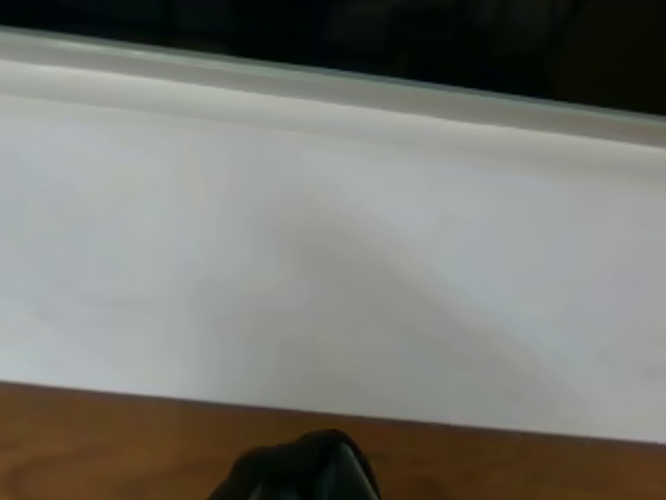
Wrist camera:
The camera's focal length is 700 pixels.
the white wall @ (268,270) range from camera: 611mm
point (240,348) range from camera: 683mm
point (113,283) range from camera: 619mm
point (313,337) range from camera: 671mm
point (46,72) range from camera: 481mm
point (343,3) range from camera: 507mm
